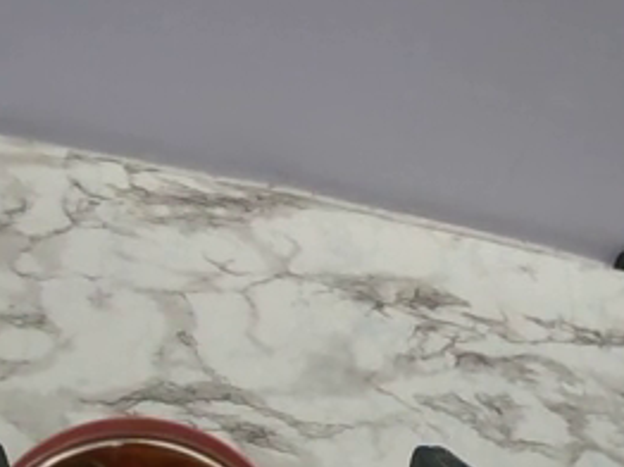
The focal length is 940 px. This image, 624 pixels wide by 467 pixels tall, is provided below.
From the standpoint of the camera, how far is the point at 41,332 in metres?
0.555

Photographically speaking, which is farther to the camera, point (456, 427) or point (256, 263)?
point (256, 263)

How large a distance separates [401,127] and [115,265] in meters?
0.223

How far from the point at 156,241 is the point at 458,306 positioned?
213 mm

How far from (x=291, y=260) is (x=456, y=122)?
0.149 m

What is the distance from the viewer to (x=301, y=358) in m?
0.585

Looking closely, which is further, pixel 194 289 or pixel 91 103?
pixel 91 103

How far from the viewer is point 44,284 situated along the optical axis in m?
0.583

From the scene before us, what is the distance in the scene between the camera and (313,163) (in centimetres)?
69.7

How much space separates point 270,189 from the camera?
702 millimetres

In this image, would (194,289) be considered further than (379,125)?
No

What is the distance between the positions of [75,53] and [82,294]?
17.6cm

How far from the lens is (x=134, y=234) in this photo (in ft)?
2.083

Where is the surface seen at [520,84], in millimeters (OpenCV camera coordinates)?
(138, -97, 649)

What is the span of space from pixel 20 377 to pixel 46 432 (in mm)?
41

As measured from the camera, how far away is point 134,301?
59.0cm

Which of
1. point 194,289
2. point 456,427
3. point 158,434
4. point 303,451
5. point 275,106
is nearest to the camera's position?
point 158,434

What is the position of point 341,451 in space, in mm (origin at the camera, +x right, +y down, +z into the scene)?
(17, 128, 539)

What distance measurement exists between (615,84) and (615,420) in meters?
0.221

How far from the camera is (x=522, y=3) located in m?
0.615

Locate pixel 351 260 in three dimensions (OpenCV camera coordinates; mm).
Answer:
(27, 20, 663)

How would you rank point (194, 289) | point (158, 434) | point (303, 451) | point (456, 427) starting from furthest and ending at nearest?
point (194, 289)
point (456, 427)
point (303, 451)
point (158, 434)

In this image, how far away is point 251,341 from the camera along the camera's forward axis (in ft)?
1.922
